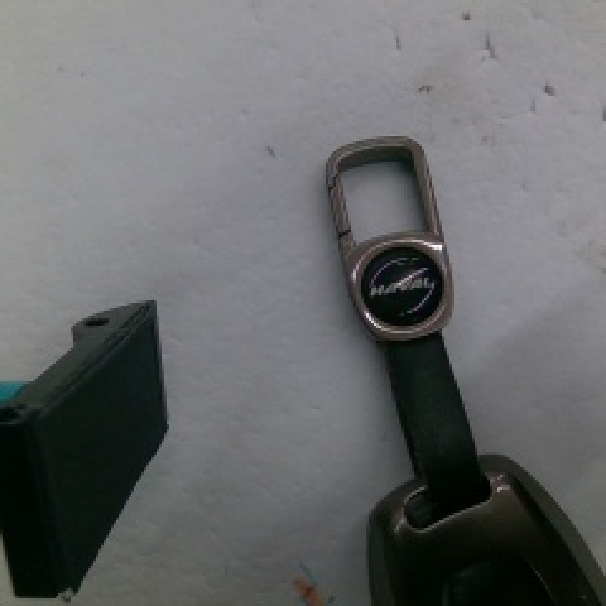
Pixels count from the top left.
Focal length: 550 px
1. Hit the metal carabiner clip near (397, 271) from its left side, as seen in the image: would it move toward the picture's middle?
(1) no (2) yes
1
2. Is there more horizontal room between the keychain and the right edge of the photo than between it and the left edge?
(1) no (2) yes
1
